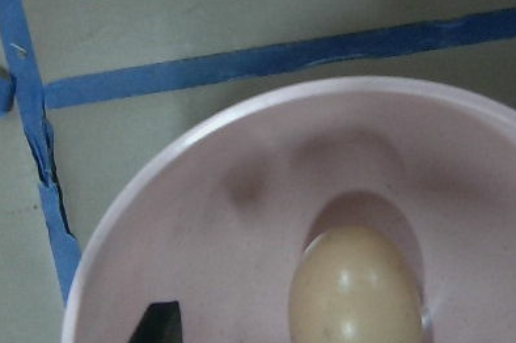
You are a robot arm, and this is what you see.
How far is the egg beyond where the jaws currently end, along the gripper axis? 2 cm.
